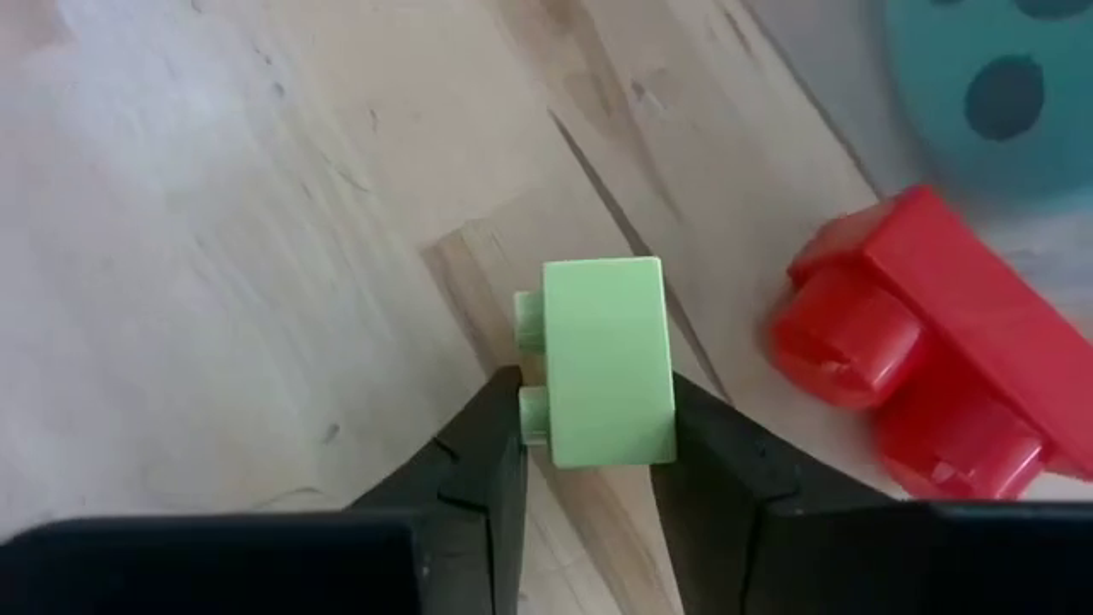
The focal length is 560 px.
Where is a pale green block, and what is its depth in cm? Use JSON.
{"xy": [605, 315], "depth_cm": 8.9}
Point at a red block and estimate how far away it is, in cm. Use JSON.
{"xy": [919, 339], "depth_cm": 10.7}
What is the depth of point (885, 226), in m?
0.106
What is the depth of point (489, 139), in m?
0.131
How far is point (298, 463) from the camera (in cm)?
11.5
